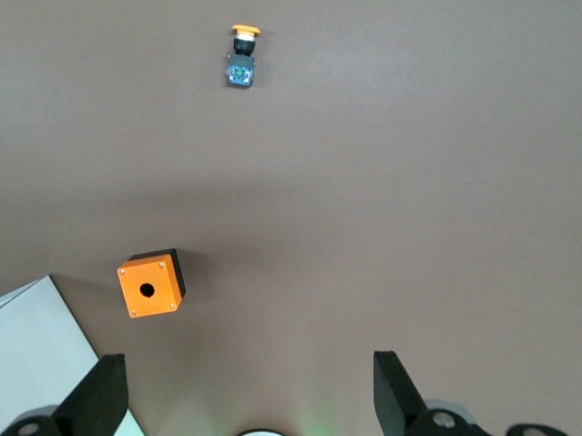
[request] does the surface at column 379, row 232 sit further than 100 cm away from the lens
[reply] No
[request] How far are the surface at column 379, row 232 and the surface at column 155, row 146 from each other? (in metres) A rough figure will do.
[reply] 0.36
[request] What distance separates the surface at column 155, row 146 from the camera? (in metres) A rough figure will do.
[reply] 0.61
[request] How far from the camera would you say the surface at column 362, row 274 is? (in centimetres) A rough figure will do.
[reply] 66
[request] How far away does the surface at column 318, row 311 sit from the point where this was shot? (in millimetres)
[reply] 677
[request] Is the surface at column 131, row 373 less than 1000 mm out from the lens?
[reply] Yes
